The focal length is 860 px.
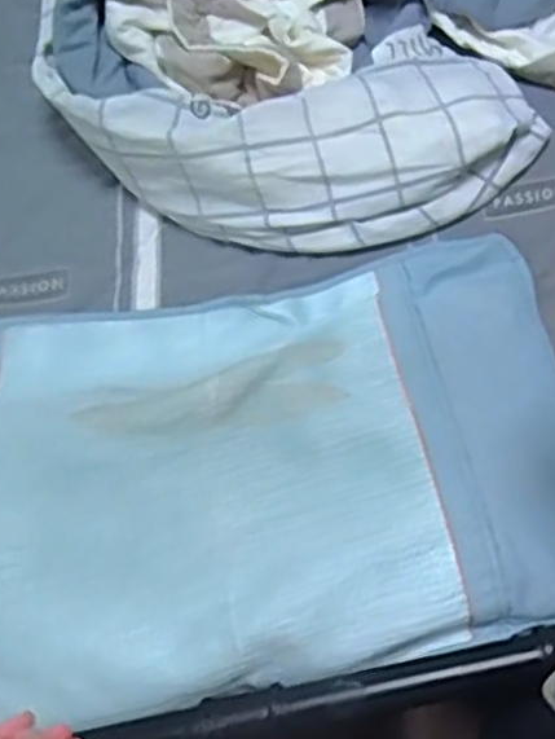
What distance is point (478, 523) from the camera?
0.74 metres

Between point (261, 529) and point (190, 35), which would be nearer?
point (261, 529)

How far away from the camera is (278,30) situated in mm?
967

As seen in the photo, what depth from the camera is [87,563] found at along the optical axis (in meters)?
0.78

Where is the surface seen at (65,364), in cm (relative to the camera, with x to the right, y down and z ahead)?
(-21.8, -0.6, 93.3)

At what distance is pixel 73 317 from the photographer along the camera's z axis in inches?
37.78

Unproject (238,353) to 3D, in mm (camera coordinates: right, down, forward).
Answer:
(-38, -16, 902)

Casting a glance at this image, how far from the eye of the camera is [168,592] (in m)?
0.77

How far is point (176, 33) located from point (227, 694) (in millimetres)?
672

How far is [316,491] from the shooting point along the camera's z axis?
792 mm

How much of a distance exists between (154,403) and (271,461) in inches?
4.79

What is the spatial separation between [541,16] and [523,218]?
0.885 ft

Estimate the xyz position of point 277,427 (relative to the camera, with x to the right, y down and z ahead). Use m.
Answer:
(0.001, 0.055, 0.816)

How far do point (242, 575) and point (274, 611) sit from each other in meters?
0.04

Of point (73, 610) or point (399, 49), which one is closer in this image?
point (73, 610)

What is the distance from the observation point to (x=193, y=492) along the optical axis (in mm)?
799

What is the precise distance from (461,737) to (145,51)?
42.48 inches

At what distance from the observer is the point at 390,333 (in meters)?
0.85

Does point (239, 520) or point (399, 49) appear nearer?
point (239, 520)

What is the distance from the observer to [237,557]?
2.547ft

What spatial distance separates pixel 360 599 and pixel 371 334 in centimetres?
25.6

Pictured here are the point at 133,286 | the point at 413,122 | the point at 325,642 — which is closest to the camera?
the point at 325,642

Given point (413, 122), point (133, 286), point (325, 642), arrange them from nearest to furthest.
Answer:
point (325, 642) < point (413, 122) < point (133, 286)
